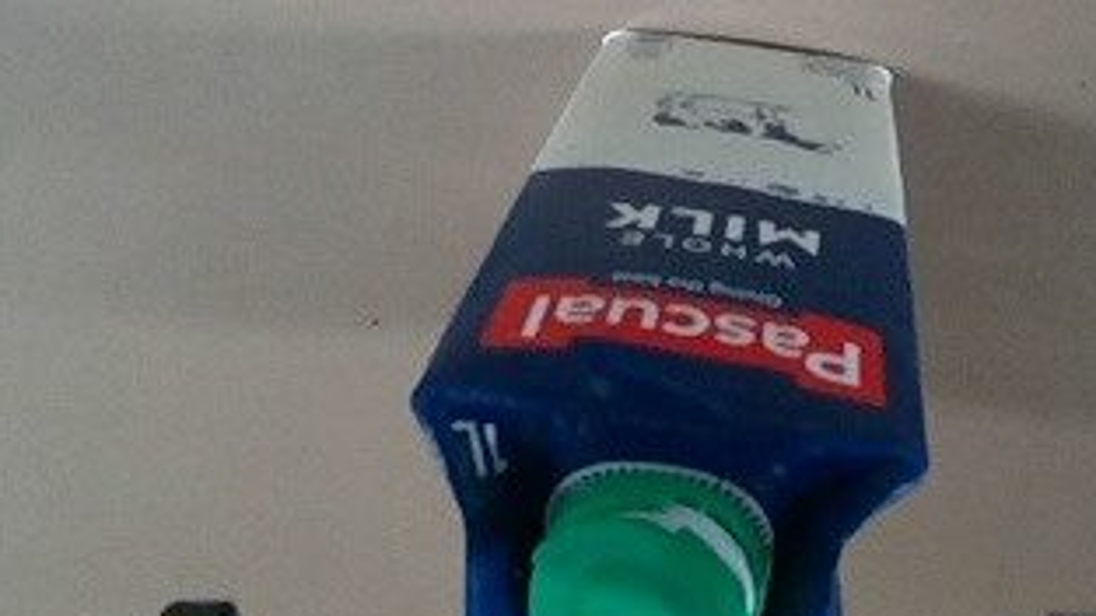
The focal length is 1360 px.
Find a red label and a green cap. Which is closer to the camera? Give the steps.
Red label: pixel (831, 355), depth ≈ 19.5 cm
Green cap: pixel (653, 565), depth ≈ 16.5 cm
Compare the depths: 16.5 < 19.5
Closer: green cap
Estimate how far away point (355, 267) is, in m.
0.380
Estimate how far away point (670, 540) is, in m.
0.166
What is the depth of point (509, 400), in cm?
17.6
